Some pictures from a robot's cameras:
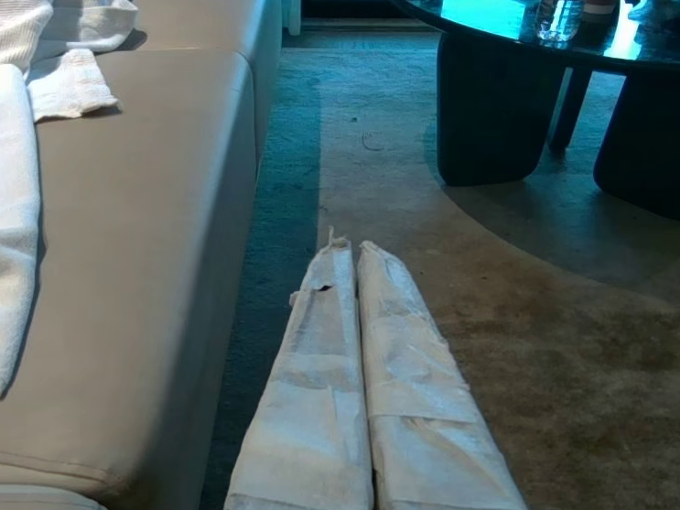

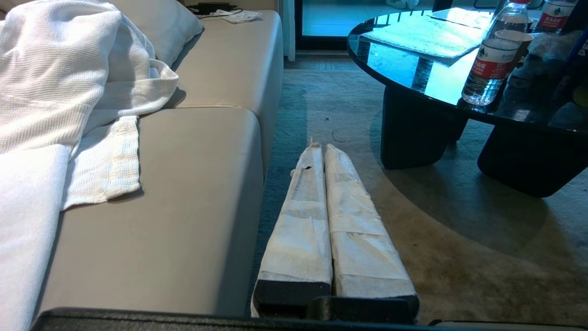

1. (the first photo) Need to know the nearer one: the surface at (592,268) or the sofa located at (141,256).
the sofa located at (141,256)
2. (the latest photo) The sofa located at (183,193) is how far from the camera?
44 cm
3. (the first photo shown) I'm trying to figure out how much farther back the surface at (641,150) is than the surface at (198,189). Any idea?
77 cm
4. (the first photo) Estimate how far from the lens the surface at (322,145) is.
163 cm
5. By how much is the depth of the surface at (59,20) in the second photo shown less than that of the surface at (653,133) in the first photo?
81 cm
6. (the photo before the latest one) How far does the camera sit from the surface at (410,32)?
238 cm
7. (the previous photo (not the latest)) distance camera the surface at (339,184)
147 cm
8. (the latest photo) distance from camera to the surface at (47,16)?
52 cm
